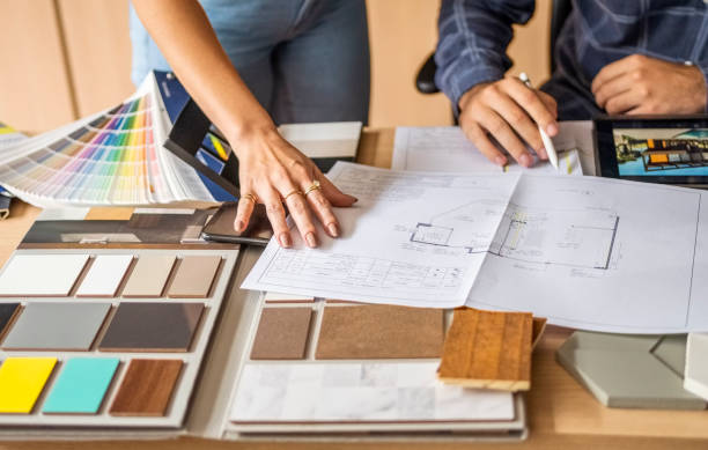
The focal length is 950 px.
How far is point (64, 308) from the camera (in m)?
1.065
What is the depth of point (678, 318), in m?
1.002
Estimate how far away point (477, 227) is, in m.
1.166
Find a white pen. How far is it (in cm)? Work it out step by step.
Pixel: (541, 130)
Edges: (522, 72), (557, 169)
Apparent size = √((557 − 522)² + (169 − 72)²) = 103 px
Actual size ≈ 14.2 cm
Depth = focal length × actual size / apparent size = 950 × 14.2 / 103 = 131.0 cm
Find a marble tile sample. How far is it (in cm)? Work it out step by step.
Pixel: (360, 395)
Edges: (237, 390), (513, 399)
Apparent size = √((513 − 237)² + (399 − 390)²) = 276 px
Actual size ≈ 27.3 cm
Depth = focal length × actual size / apparent size = 950 × 27.3 / 276 = 94.0 cm
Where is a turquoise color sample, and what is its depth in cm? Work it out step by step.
Pixel: (81, 385)
Edges: (45, 412), (116, 358)
Apparent size = √((116 − 45)² + (412 − 358)²) = 89 px
Actual size ≈ 9.1 cm
Depth = focal length × actual size / apparent size = 950 × 9.1 / 89 = 97.1 cm
